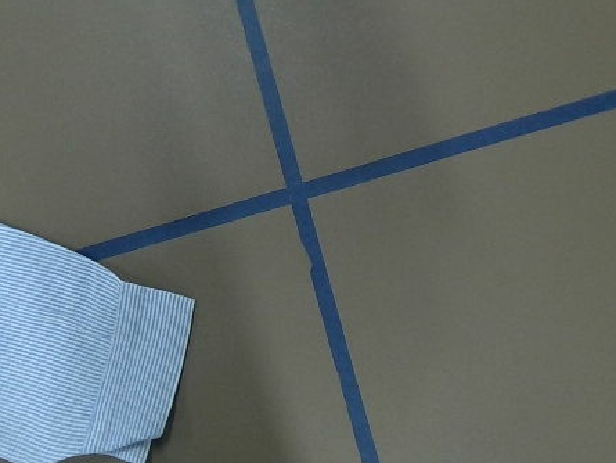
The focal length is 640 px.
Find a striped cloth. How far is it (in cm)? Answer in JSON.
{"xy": [2, 344], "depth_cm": 39.3}
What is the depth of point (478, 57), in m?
0.366
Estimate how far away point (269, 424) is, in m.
0.378
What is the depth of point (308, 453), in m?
0.376
